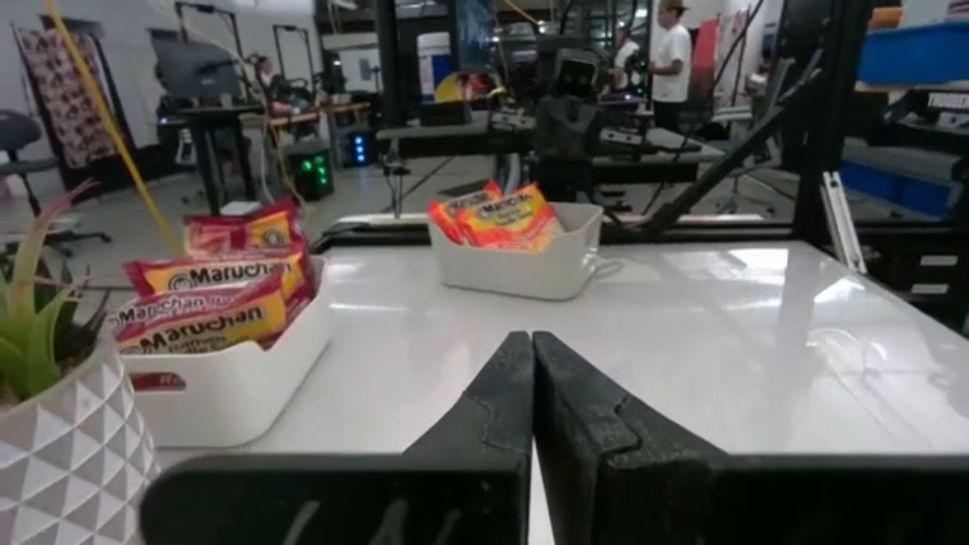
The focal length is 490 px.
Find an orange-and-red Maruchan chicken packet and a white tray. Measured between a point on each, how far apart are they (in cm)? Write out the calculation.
Orange-and-red Maruchan chicken packet: at (509, 224), depth ≈ 59.0 cm
White tray: at (547, 274), depth ≈ 54.8 cm
Difference across the image ≈ 7.2 cm
Depth difference = 59.0 - 54.8 = 4.2 cm
Total distance = sqrt(difference across the image^2 + depth difference^2) = sqrt(7.2^2 + 4.2^2) = 8.3 cm
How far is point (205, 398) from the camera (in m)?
0.33
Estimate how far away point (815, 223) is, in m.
0.69
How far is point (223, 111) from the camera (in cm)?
414.8
